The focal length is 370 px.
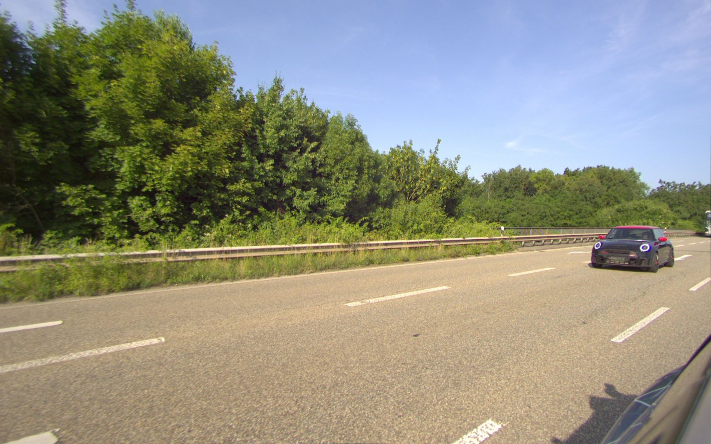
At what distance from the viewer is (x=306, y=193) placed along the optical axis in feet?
45.3

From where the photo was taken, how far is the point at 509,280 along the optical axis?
30.1 ft

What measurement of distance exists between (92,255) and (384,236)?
986cm

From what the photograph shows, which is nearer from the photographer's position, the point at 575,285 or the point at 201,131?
the point at 575,285

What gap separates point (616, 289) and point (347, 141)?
422 inches

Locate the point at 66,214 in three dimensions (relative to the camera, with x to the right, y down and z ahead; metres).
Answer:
(-8.42, -0.08, 10.90)

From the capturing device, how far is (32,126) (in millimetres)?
9276

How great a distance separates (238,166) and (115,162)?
359 cm

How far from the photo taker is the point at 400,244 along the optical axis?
14.0 meters

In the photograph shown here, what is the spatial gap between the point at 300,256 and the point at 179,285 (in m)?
3.74

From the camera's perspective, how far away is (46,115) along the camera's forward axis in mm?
9715

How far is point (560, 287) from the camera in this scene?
8.26m

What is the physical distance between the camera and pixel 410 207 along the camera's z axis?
651 inches

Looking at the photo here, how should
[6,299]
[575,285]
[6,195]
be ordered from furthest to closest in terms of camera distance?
1. [6,195]
2. [575,285]
3. [6,299]

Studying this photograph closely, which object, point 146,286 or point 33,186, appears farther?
point 33,186

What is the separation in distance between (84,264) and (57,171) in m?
4.01

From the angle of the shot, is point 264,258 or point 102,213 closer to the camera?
point 264,258

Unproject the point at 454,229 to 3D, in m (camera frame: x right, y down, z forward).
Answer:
(4.85, 0.51, 17.15)

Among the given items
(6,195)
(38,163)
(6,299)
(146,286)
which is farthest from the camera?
(6,195)

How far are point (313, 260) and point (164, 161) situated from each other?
16.3 feet

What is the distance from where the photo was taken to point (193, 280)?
335 inches

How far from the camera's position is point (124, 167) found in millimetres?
10166

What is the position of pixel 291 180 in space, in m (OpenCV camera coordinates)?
(-2.18, -1.33, 13.61)
